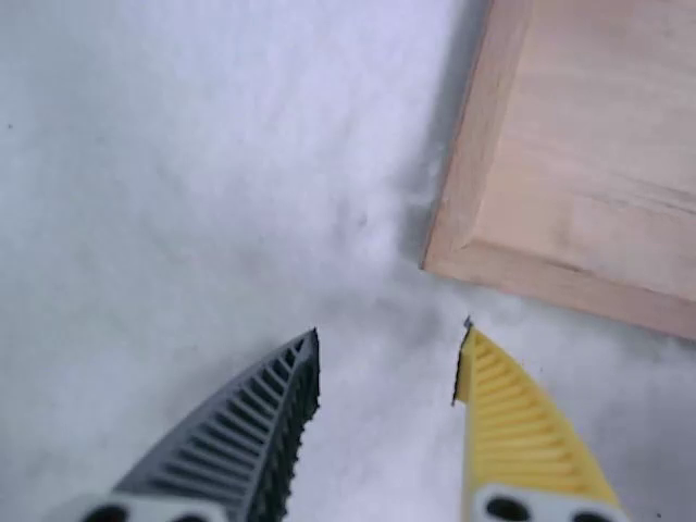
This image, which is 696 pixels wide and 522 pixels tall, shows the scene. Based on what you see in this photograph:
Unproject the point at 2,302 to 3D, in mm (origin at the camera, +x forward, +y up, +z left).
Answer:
(135, -11, 95)

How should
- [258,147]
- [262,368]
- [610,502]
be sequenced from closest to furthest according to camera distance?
[610,502] → [262,368] → [258,147]

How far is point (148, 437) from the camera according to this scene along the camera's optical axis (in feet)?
0.449

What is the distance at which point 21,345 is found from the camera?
13.6 centimetres

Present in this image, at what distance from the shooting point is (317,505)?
0.445 feet

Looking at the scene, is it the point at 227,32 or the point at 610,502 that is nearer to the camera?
the point at 610,502

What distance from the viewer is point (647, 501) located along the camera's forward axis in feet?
0.433

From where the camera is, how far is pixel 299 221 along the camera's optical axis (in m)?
0.130

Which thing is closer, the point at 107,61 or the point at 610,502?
the point at 610,502

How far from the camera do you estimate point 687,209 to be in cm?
12.5

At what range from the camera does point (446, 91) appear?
0.125 metres

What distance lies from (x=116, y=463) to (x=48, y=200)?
7.5 cm

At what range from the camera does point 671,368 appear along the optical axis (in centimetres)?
13.0

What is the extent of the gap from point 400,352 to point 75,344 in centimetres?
8.9

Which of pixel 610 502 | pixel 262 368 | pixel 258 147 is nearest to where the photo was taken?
pixel 610 502

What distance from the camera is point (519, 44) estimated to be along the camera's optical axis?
0.396ft

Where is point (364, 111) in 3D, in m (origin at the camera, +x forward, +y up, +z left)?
(0.126, 0.039, -0.004)

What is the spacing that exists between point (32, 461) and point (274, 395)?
0.087m

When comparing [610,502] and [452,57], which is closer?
[610,502]

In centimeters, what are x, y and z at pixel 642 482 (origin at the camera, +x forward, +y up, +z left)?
(13.2, -5.9, -7.9)

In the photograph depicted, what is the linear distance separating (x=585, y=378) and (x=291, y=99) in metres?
0.106

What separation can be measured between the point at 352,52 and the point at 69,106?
0.075 m
